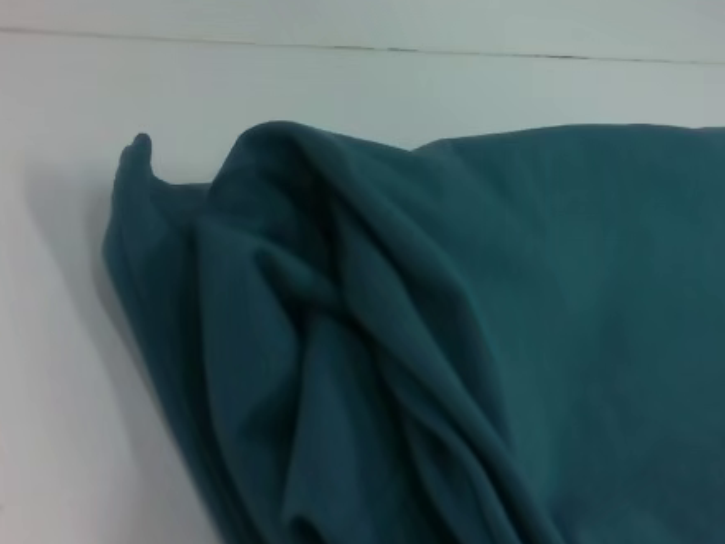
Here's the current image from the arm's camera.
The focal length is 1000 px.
Out of the spot at pixel (165, 520) and the spot at pixel (653, 106), the one further from the camera is the spot at pixel (653, 106).
From the viewpoint of this photo, the spot at pixel (496, 109) is 0.451m away.
In camera coordinates, the spot at pixel (236, 409) has a depth of 0.252m.
The camera is separated from the spot at pixel (38, 444) by 0.240m.
